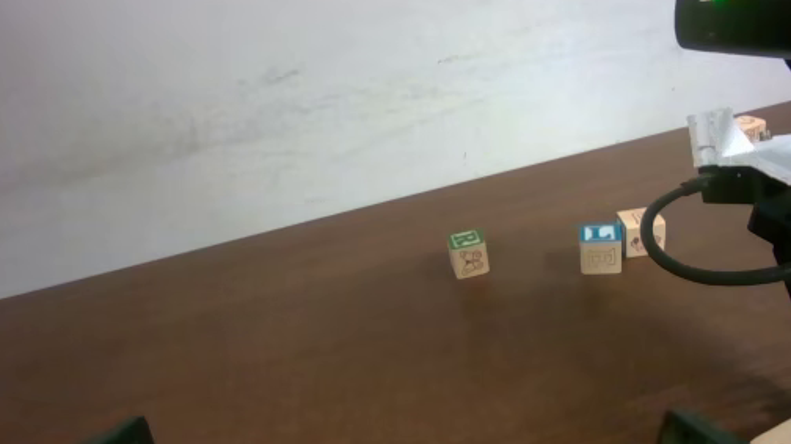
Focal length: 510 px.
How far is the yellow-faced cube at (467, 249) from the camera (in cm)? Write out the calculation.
Real span ≈ 3.7 cm
Edge pixels: (464, 233), (472, 275)
Span in pixels = sqrt((472 - 464)^2 + (275 - 233)^2) = 43 px
Depth = focal length * real span / span in pixels = 510 * 3.7 / 43 = 43.9 cm
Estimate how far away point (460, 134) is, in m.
0.604
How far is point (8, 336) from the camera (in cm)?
53.8
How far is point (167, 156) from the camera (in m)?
0.566
